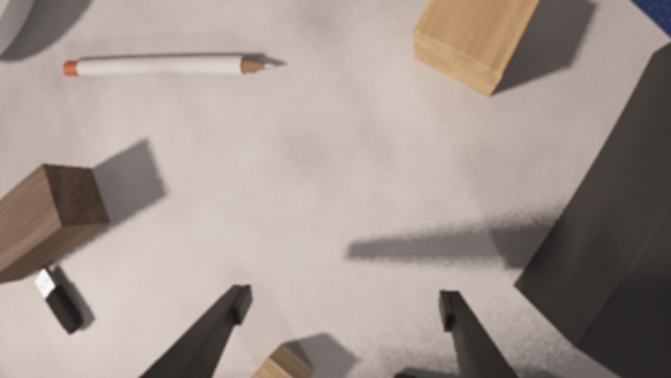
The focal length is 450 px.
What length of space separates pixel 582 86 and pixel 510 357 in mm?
116

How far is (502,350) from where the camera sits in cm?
16.6

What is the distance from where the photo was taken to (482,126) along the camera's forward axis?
6.67 inches

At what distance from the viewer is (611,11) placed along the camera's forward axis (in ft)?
0.519

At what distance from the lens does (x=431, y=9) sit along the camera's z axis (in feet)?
0.461

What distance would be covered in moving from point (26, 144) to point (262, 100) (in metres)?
0.150

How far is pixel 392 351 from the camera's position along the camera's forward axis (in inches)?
6.89

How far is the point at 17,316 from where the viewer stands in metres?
0.217

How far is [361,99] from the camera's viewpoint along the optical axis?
0.179m

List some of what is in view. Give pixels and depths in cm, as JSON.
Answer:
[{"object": "plug", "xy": [59, 303], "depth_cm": 19.8}]

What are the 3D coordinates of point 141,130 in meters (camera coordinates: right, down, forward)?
(-0.093, -0.027, 0.199)

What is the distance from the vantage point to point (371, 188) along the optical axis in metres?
0.178

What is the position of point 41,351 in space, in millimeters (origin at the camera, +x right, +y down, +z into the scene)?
(-174, 95, 213)
